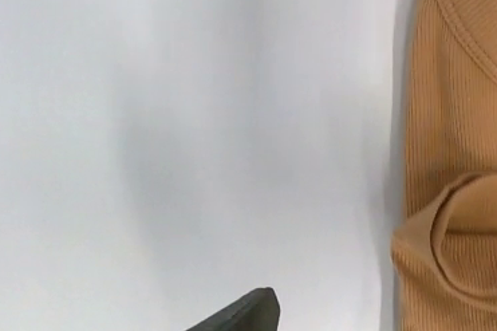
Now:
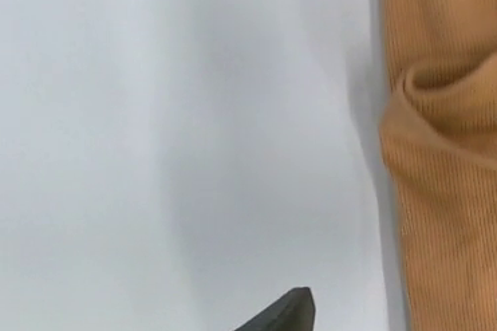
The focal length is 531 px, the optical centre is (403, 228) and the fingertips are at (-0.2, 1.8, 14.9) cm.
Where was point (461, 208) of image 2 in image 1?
[464, 309]
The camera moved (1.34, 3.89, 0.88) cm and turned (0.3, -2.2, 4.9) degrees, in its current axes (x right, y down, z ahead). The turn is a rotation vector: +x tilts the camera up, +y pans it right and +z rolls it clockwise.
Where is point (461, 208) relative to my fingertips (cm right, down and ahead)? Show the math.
In image 1: (464, 309)
Lens distortion: small
Corrected for the turn = (464, 309) rotated by (-0.3, 2.2, -4.9) degrees = (492, 306)
Shift in y = 306 - 208 = 98 px
Pixels from centre = 306 - 228 = 78 px
Depth = (focal length * move down - pixels from centre * move ahead) / shift = (531 * 3.89 - 78 * 0.88) / 98 = (2065.59 - 68.64) / 98 = 1996.95 / 98 = 20.4 cm
Right of the camera = (x - centre x) * depth / focal length = (461 - 403) * 20.4 / 531 = 2.2 cm
Down from the camera = (y - centre y) * depth / focal length = (208 - 228) * 20.4 / 531 = -0.8 cm
From the fingertips = (right, down, depth) - fingertips = (2.2, -0.8, 20.4) - (-0.2, 1.8, 14.9) = (2.4, -2.6, 5.5) cm
Would the fingertips close on that exact spot? no
